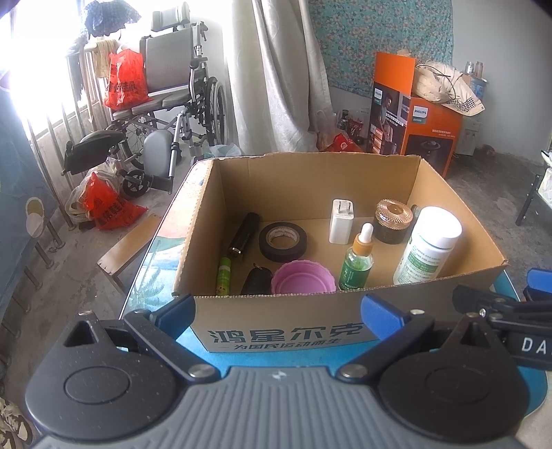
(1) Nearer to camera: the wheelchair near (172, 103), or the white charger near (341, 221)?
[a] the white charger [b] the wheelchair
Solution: [a] the white charger
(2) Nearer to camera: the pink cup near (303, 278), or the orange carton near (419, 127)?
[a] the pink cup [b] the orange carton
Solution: [a] the pink cup
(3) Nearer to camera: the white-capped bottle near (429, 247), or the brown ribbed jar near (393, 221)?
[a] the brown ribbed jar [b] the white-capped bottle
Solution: [b] the white-capped bottle
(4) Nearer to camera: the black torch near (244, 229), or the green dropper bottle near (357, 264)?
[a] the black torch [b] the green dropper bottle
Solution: [b] the green dropper bottle
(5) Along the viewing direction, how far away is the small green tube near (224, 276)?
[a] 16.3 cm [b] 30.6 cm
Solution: [b] 30.6 cm
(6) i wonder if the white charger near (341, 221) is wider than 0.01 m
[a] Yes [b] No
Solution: [a] Yes
